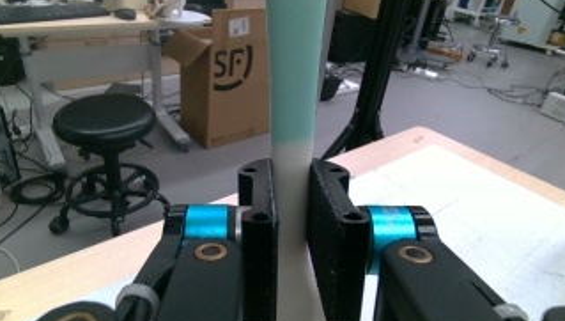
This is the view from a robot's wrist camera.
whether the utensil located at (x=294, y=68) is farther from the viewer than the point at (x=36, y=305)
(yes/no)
No.
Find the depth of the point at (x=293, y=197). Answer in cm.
9.4cm.
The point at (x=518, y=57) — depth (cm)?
442.2cm.
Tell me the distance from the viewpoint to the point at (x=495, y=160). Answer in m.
0.803m.
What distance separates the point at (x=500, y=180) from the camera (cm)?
72.5cm.
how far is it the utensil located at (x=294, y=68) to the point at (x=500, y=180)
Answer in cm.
75.0cm.
